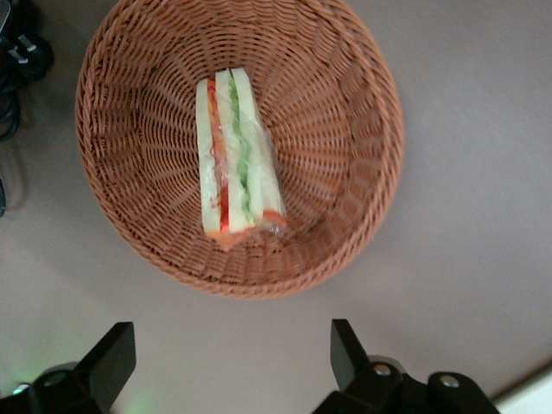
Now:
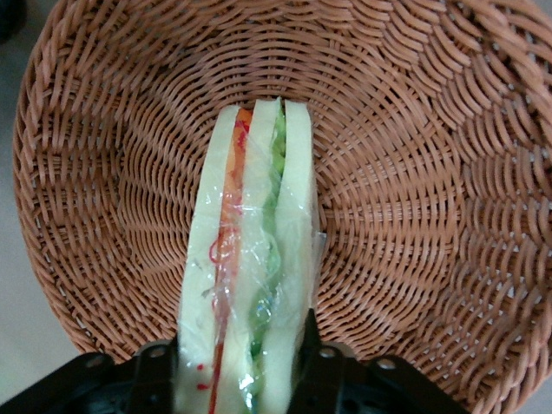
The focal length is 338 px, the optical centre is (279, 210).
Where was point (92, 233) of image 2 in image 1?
[133, 184]
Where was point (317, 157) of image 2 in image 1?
[257, 98]
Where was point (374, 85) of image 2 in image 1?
[278, 48]
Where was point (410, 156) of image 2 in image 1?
[309, 84]
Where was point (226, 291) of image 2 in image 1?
[223, 165]
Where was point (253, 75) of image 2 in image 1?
[208, 59]
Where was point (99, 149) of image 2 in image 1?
[125, 129]
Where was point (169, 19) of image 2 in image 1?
[152, 38]
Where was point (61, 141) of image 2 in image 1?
[103, 127]
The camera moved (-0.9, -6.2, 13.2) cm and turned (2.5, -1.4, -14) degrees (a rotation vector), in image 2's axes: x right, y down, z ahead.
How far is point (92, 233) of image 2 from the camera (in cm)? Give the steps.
Same point in image 1: (133, 184)
Lens distortion: small
Corrected for the turn = (133, 184) rotated by (-2.5, 1.4, 14) degrees = (152, 166)
Parallax in y = 166 - 233 = -67 px
Pixels from centre = 166 - 210 = -44 px
Depth = (focal length × move down - pixels from centre × move ahead) / parallax = (338 × (-6.2) - (-44) × 13.2) / (-67) = (-2095.6 - (-580.8)) / (-67) = -1514.8 / (-67) = 22.6 cm
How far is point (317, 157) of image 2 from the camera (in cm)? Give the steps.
Same point in image 1: (257, 98)
Lens distortion: small
Corrected for the turn = (257, 98) rotated by (-2.5, 1.4, 14) degrees = (291, 113)
Parallax in y = 113 - 157 = -44 px
Pixels from centre = 113 - 210 = -97 px
Depth = (focal length × move down - pixels from centre × move ahead) / parallax = (338 × (-6.2) - (-97) × 13.2) / (-44) = (-2095.6 - (-1280.4)) / (-44) = -815.2 / (-44) = 18.5 cm
